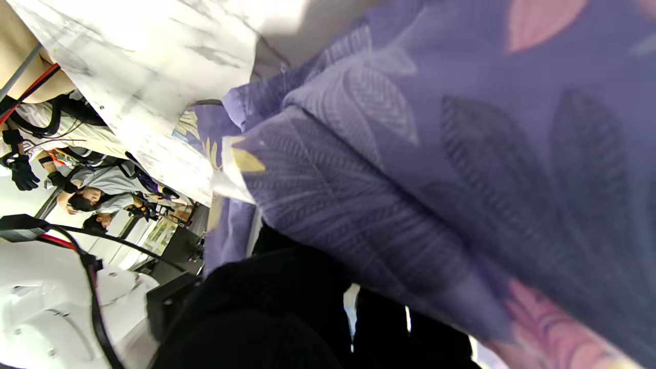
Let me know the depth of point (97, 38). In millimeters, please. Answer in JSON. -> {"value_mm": 219}
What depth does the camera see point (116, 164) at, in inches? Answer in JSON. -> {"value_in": 79.7}
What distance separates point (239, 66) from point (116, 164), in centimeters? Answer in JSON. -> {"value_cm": 235.4}
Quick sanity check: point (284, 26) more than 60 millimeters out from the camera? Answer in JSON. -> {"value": true}
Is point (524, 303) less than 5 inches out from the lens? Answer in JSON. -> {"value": true}
